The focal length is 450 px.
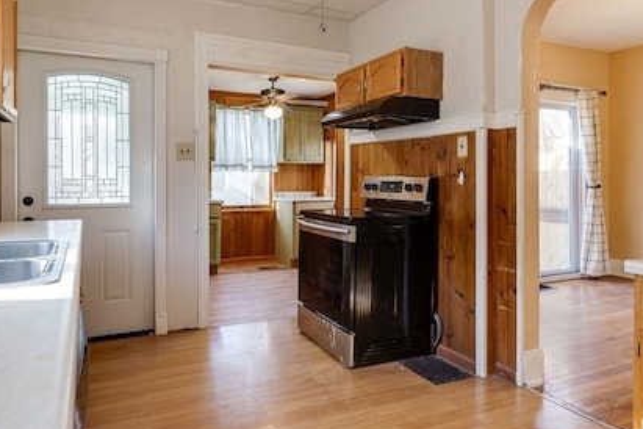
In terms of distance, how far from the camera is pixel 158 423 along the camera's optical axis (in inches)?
83.9

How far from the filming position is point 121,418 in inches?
84.5

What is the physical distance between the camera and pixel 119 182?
125 inches

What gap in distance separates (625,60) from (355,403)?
16.5ft

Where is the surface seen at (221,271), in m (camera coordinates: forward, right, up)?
(5.59, -1.26, -0.70)

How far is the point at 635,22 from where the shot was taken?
429 cm

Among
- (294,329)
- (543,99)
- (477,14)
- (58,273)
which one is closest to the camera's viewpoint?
(58,273)

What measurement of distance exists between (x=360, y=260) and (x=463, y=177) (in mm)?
822

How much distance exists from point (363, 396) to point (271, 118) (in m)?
4.26

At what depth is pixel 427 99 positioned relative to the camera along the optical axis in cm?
300

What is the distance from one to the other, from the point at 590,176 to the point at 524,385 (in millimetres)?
3408

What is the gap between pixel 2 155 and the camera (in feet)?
9.10

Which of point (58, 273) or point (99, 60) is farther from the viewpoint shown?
point (99, 60)

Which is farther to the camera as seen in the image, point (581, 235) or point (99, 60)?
point (581, 235)

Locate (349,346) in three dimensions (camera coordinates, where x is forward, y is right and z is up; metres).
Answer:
(2.83, 0.16, -0.79)

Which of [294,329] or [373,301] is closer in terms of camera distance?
[373,301]

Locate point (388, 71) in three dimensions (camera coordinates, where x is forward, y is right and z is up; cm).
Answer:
(299, 44, 95)

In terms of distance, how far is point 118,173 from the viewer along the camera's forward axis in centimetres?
318

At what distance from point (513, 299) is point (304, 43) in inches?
97.3

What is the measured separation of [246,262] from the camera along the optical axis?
627 centimetres

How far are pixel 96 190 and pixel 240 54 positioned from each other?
1.50m

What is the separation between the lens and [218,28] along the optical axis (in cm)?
334

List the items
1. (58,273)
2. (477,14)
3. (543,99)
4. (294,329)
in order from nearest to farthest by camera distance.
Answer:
(58,273), (477,14), (294,329), (543,99)
